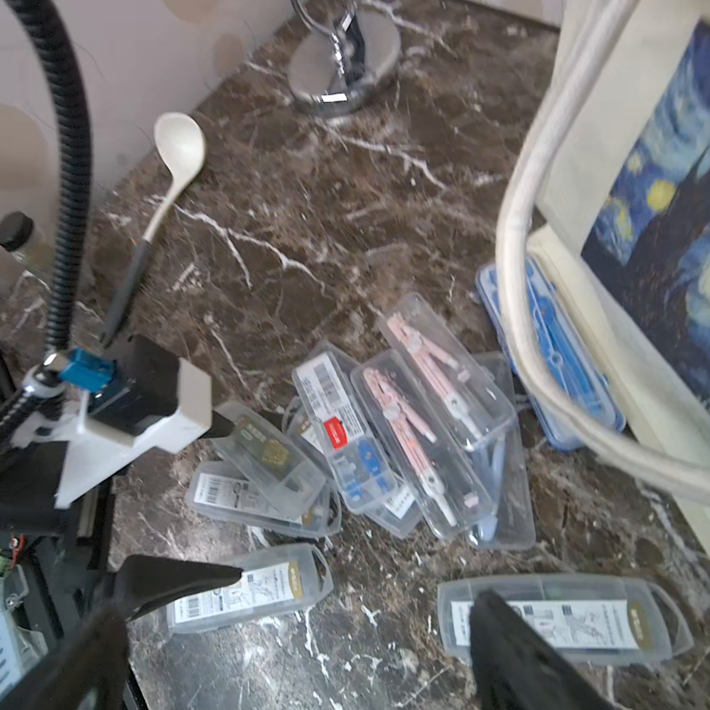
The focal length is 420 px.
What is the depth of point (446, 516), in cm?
29.5
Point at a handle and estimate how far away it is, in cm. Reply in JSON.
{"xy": [140, 259], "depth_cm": 51.9}
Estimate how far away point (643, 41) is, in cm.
19.5
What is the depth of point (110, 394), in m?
0.177
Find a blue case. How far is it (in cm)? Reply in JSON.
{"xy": [569, 361], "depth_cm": 32.0}
